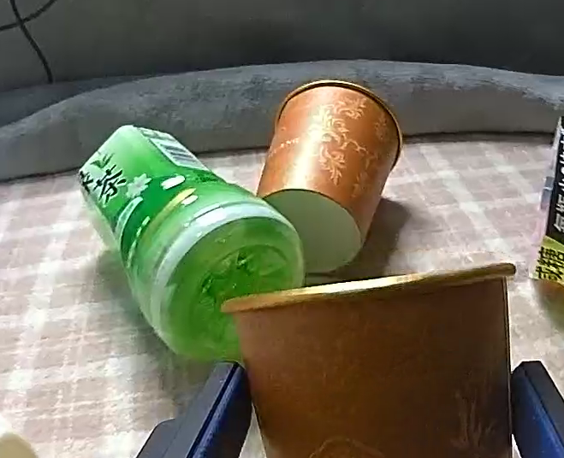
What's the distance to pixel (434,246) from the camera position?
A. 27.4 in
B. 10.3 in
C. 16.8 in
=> B
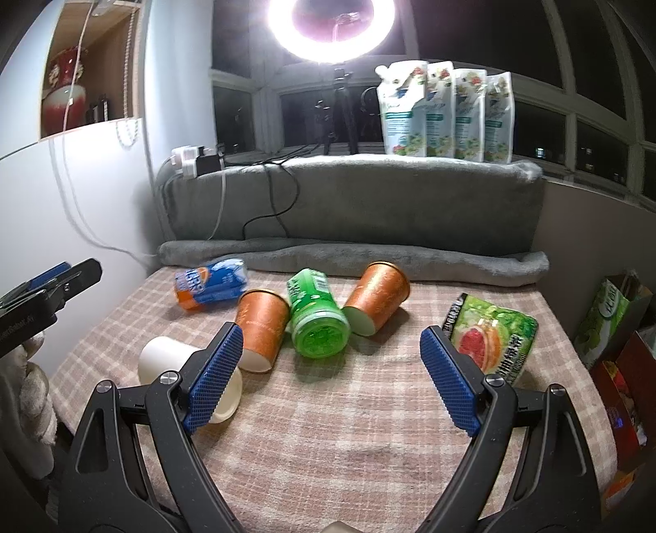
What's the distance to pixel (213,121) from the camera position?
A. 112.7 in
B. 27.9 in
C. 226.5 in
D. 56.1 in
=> B
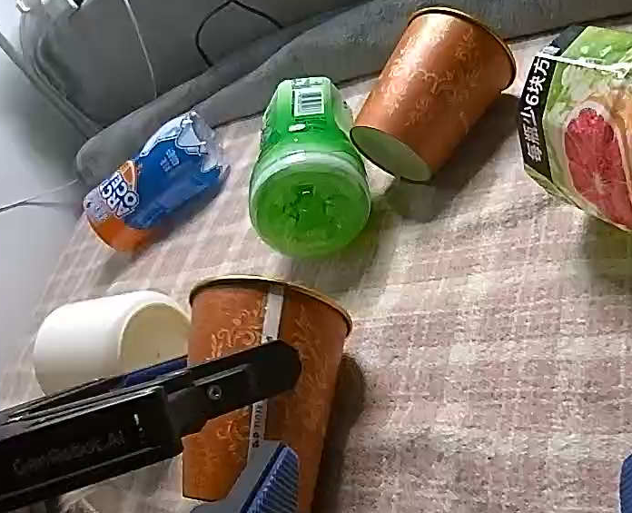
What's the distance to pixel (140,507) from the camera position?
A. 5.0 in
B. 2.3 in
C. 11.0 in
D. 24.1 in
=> C
